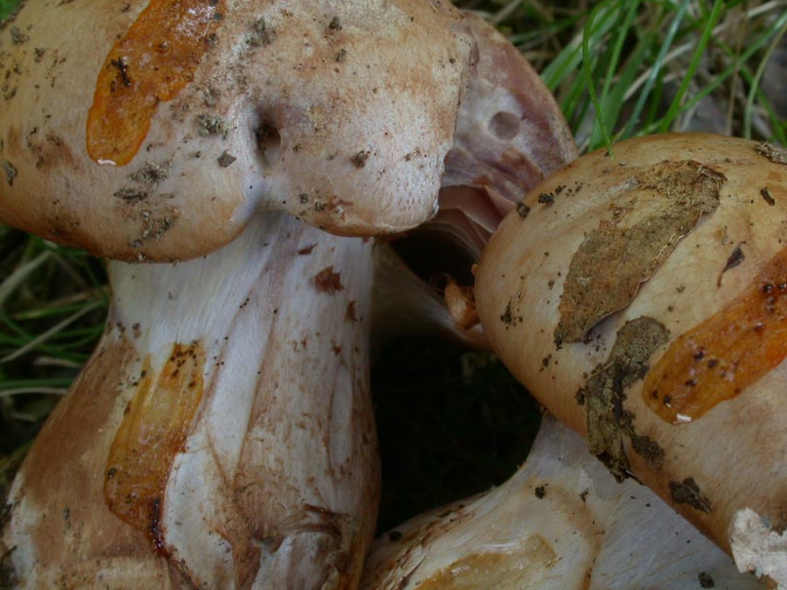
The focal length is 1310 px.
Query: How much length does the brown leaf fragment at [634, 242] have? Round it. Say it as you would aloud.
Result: three centimetres
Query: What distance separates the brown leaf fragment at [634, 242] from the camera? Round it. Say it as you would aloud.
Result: seventeen centimetres
